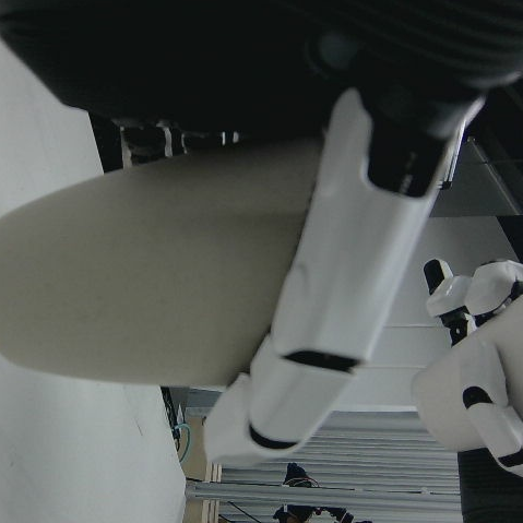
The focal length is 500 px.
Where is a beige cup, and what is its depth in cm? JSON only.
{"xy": [156, 273], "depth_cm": 11.3}
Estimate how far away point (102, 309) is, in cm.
11.9
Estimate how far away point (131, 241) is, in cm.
11.6
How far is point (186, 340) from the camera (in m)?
0.113
